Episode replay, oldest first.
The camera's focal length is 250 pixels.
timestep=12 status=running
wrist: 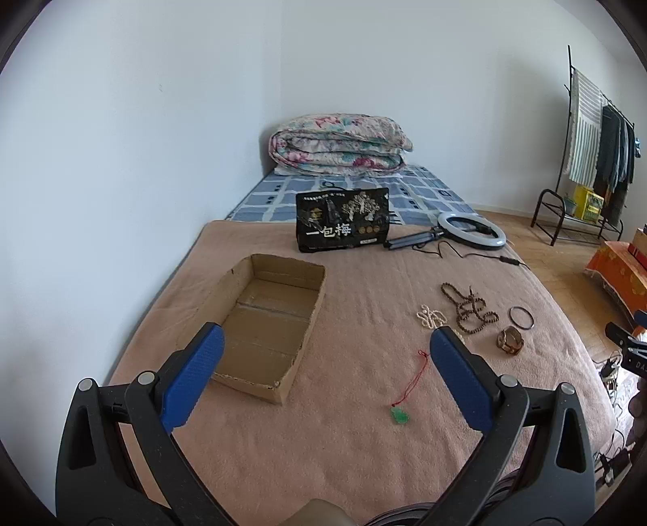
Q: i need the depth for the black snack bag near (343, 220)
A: 606 mm
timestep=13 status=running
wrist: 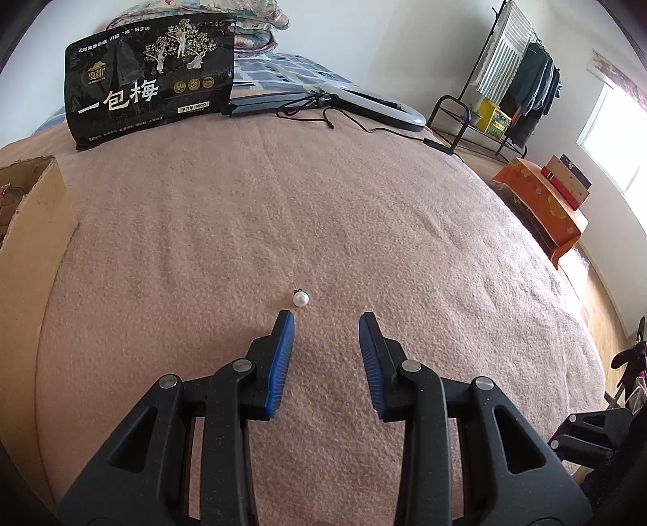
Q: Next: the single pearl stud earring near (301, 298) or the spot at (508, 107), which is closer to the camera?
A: the single pearl stud earring near (301, 298)
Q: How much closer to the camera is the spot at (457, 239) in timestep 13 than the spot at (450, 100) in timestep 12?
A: 1146 mm
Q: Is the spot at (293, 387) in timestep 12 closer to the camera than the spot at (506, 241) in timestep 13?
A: no
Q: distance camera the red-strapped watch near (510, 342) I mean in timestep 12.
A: 350 mm
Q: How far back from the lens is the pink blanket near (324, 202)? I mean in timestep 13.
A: 208 mm
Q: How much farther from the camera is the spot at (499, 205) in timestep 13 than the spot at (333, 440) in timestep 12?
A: 89 mm
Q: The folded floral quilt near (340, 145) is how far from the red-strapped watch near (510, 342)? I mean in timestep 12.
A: 1142 mm
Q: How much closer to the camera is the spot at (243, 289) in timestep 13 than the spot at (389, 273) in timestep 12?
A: 415 mm
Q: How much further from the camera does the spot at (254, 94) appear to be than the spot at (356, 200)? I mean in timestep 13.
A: 136 mm
